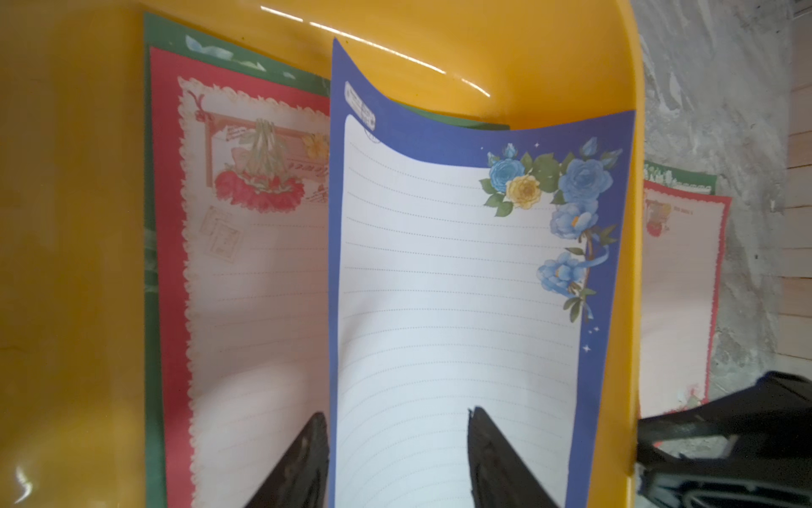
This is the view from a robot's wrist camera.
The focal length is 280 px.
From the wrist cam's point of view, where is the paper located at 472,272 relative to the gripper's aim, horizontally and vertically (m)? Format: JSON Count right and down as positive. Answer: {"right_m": 0.039, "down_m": -0.015}
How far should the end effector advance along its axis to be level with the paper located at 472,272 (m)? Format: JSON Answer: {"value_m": 0.069}
